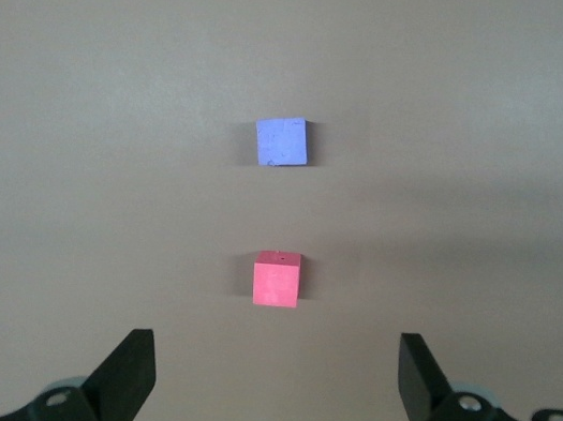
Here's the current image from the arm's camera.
- In this wrist-cam shot, is the pinkish-red block at (x=277, y=269) right of the fingers?
- Nope.
- remaining gripper advance to the pinkish-red block at (x=277, y=269), in meters?
- 0.386 m.
- Is the purple-blue block at (x=282, y=141) beyond where the jaws end up after a 0.9 m advance along their pointing direction?
- Nope.
